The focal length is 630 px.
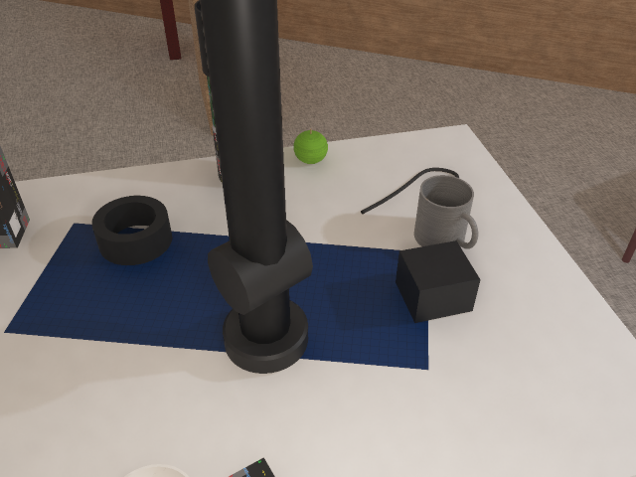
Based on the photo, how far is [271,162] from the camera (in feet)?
2.086

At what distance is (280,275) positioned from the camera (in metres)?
0.735

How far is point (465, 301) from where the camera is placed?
88.1cm

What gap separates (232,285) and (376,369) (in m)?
0.231

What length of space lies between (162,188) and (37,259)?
0.777ft

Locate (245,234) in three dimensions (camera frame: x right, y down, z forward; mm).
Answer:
(-78, -5, 690)

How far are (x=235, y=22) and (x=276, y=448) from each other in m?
0.479

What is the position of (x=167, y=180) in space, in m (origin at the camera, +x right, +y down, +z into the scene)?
(-0.266, -0.103, 1.134)

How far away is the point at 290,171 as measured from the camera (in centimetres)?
115.6

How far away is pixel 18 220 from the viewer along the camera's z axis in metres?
1.008

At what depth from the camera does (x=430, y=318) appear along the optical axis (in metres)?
0.886

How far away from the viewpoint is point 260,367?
2.656 ft

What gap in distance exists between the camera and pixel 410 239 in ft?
3.338

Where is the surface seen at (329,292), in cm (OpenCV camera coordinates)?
(1.7, 8.0, 93.0)

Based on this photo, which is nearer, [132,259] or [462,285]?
[462,285]

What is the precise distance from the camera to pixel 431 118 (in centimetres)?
288.8

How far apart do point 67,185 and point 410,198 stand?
0.599m

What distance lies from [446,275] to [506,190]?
1.095ft

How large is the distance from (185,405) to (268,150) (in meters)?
0.356
